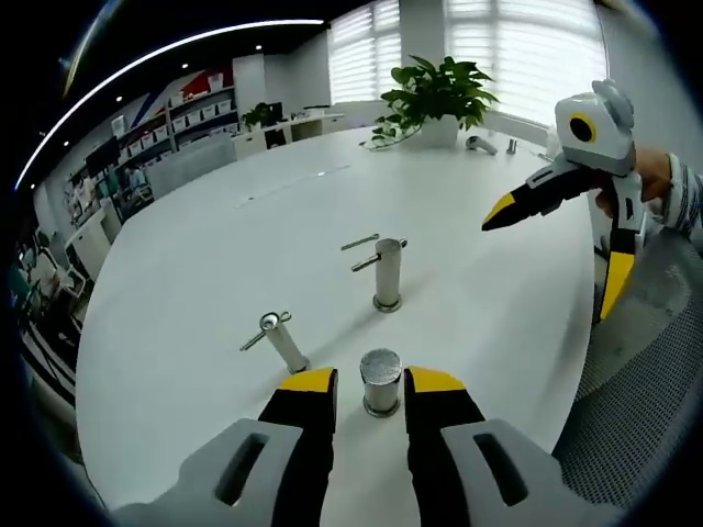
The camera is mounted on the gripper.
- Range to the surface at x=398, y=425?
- 13 centimeters
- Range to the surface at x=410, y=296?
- 22 centimeters
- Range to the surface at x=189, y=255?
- 30 centimeters
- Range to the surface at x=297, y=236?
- 31 centimeters
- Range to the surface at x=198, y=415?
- 12 centimeters
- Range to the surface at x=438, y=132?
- 68 centimeters
